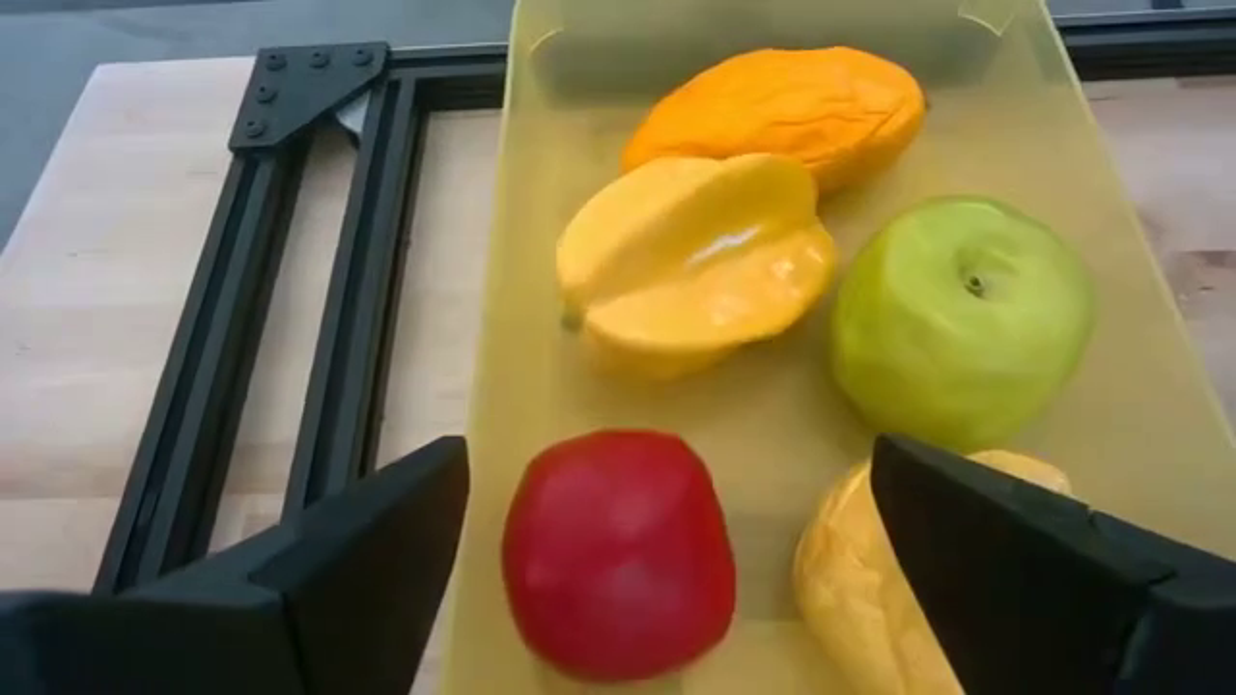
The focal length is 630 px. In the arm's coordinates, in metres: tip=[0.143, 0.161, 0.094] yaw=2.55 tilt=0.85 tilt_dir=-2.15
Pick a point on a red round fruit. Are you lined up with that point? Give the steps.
Red round fruit: pixel (618, 551)
Spot straight below the gripper: (667, 532)
Offset right in the picture ~ -0.012 m
Offset up in the picture ~ -0.004 m
Picture right, in the arm's axes = (cos(yaw), sin(yaw)) = (cos(2.55), sin(2.55)) = (-0.830, 0.558)
Picture up, in the arm's axes = (-sin(yaw), cos(yaw)) = (-0.558, -0.830)
Move = offset right * picture right + offset up * picture up = -0.012 * (-0.830, 0.558) + (-0.004) * (-0.558, -0.830) = (0.012, -0.003) m
Target = tip + move = (0.143, 0.161) + (0.012, -0.003) = (0.155, 0.158) m
Length of the move = sqrt(0.012**2 + (-0.003)**2) = 0.012 m
Lined up (within 0.02 m)? 0.012 < 0.02, so yes
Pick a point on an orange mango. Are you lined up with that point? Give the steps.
Orange mango: pixel (783, 107)
Spot straight below the gripper: (667, 532)
Offset right in the picture ~ 0.047 m
Offset up in the picture ~ 0.149 m
Picture right, in the arm's axes = (cos(yaw), sin(yaw)) = (cos(2.55), sin(2.55)) = (-0.830, 0.558)
Picture up, in the arm's axes = (-sin(yaw), cos(yaw)) = (-0.558, -0.830)
Move = offset right * picture right + offset up * picture up = 0.047 * (-0.830, 0.558) + 0.149 * (-0.558, -0.830) = (-0.122, -0.097) m
Target = tip + move = (0.143, 0.161) + (-0.122, -0.097) = (0.021, 0.064) m
Length of the move = sqrt((-0.122)**2 + (-0.097)**2) = 0.156 m
Lined up (within 0.02 m)? 0.156 >= 0.02, so no
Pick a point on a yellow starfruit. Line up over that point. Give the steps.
Yellow starfruit: pixel (696, 261)
Spot straight below the gripper: (667, 532)
Offset right in the picture ~ 0.013 m
Offset up in the picture ~ 0.086 m
Picture right, in the arm's axes = (cos(yaw), sin(yaw)) = (cos(2.55), sin(2.55)) = (-0.830, 0.558)
Picture up, in the arm's axes = (-sin(yaw), cos(yaw)) = (-0.558, -0.830)
Move = offset right * picture right + offset up * picture up = 0.013 * (-0.830, 0.558) + 0.086 * (-0.558, -0.830) = (-0.059, -0.064) m
Target = tip + move = (0.143, 0.161) + (-0.059, -0.064) = (0.084, 0.097) m
Length of the move = sqrt((-0.059)**2 + (-0.064)**2) = 0.087 m
Lined up before moving (within 0.02 m)? 0.087 >= 0.02, so no
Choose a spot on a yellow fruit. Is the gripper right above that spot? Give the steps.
Yellow fruit: pixel (870, 580)
Spot straight below the gripper: (667, 532)
Offset right in the picture ~ 0.049 m
Offset up in the picture ~ -0.012 m
Picture right, in the arm's axes = (cos(yaw), sin(yaw)) = (cos(2.55), sin(2.55)) = (-0.830, 0.558)
Picture up, in the arm's axes = (-sin(yaw), cos(yaw)) = (-0.558, -0.830)
Move = offset right * picture right + offset up * picture up = 0.049 * (-0.830, 0.558) + (-0.012) * (-0.558, -0.830) = (-0.034, 0.037) m
Target = tip + move = (0.143, 0.161) + (-0.034, 0.037) = (0.109, 0.198) m
Length of the move = sqrt((-0.034)**2 + 0.037**2) = 0.050 m
Lined up (within 0.02 m)? 0.050 >= 0.02, so no
